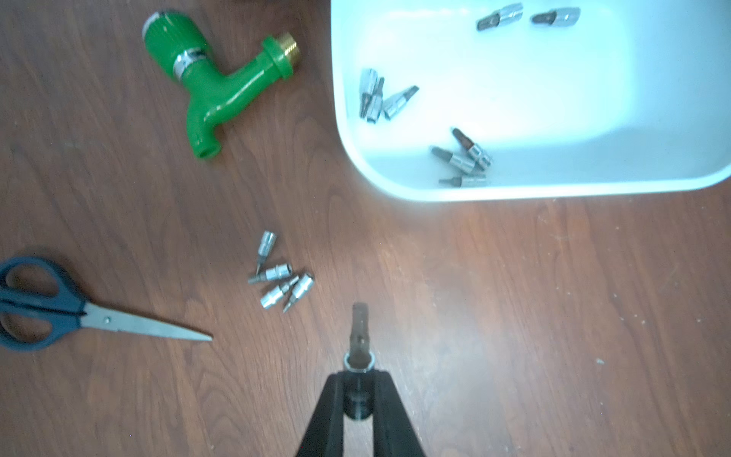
Distance of the spot at pixel (145, 70) relative to the green tap located at (214, 86) (cm)? Roughly is fine. Format: JSON
=> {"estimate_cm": 8}
Give a pixel on the desktop, and its distance along the optical axis in cm. Format: JSON
=> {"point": [514, 317], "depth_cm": 21}
